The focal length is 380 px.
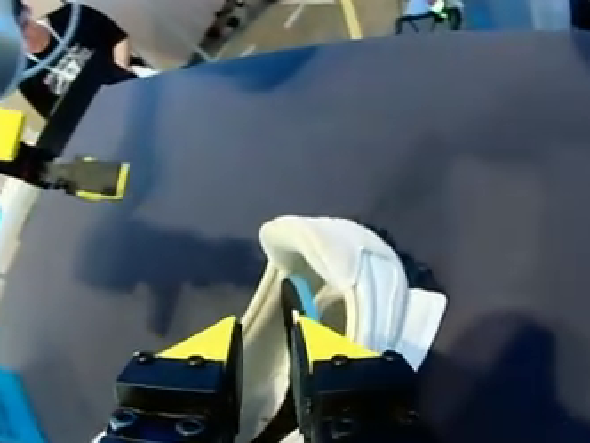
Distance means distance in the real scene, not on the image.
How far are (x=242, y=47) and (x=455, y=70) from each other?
2.06 meters

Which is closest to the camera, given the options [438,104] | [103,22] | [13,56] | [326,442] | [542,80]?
[326,442]

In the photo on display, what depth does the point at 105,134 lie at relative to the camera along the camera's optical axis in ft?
2.18

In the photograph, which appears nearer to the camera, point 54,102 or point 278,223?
point 278,223

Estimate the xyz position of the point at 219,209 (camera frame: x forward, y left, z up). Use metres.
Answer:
(0.385, 0.078, 0.012)

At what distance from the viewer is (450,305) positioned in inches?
8.94

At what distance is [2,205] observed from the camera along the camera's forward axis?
4.238ft

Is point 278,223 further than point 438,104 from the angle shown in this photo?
No

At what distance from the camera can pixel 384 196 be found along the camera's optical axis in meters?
0.28

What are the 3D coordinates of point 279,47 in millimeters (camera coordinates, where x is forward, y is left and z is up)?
(1837, 72, 917)

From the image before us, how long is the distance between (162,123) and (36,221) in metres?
0.47

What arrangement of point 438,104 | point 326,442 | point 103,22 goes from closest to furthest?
point 326,442 → point 438,104 → point 103,22

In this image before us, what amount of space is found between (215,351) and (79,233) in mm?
574

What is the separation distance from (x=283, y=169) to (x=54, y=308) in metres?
0.46

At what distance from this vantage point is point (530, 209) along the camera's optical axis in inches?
8.55

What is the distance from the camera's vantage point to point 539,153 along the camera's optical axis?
0.22 m

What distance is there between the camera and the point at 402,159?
0.29 m

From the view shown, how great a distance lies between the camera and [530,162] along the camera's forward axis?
8.93 inches

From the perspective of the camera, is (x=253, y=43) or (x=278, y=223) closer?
(x=278, y=223)

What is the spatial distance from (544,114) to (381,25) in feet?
4.92

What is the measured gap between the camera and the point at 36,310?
55.4 cm

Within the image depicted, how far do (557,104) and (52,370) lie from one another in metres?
0.68

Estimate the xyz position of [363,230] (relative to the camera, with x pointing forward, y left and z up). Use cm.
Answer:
(17.7, -3.3, -0.5)
